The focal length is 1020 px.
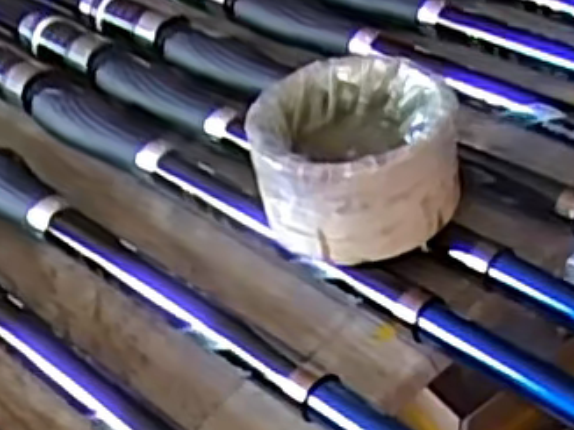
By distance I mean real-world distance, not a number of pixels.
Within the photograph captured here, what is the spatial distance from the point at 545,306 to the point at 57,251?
0.221 meters

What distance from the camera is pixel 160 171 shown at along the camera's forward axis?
493mm

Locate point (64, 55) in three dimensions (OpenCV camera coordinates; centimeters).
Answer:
(-12.3, -8.9, 60.0)

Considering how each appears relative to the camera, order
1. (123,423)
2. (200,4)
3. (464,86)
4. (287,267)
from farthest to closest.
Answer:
1. (200,4)
2. (464,86)
3. (287,267)
4. (123,423)

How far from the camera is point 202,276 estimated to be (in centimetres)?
44.8

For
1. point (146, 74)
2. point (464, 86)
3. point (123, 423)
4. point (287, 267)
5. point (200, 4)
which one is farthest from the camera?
point (200, 4)

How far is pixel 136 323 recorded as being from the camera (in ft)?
1.427

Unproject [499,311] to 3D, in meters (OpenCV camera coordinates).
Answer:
(0.085, 0.039, 0.402)

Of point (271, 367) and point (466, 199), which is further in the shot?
point (466, 199)

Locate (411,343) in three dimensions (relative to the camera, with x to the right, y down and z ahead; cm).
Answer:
(4.8, 5.0, 39.1)

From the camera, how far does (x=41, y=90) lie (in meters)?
0.560

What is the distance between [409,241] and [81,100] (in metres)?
0.216

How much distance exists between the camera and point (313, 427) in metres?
0.365

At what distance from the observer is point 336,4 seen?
599 mm

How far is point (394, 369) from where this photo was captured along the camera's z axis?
0.387m

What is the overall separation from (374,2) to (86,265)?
0.770 feet

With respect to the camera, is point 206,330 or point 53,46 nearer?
point 206,330

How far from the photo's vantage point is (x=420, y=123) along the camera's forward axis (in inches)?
15.97

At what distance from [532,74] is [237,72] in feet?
0.505

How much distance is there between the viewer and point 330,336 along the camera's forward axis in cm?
40.6

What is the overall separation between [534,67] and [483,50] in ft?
0.119

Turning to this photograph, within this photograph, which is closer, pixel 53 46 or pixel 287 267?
pixel 287 267
